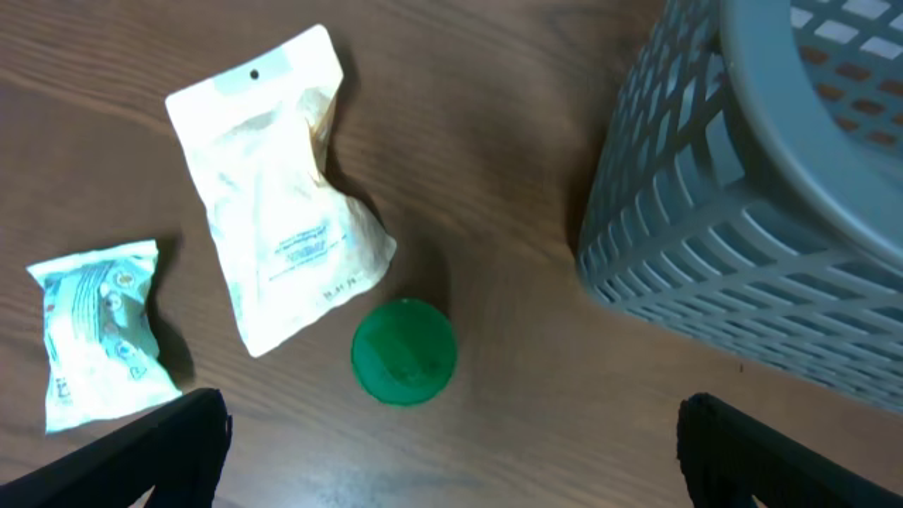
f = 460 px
Suppose a robot drags the white pouch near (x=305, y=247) a little to the right. Relative to the image, is that away from the centre or toward the centre?
Options: toward the centre | away from the centre
=> toward the centre
To push the white pouch away from the gripper, which side of it should your hand go on, right or left, as seen from the camera?
Options: left | right
=> right
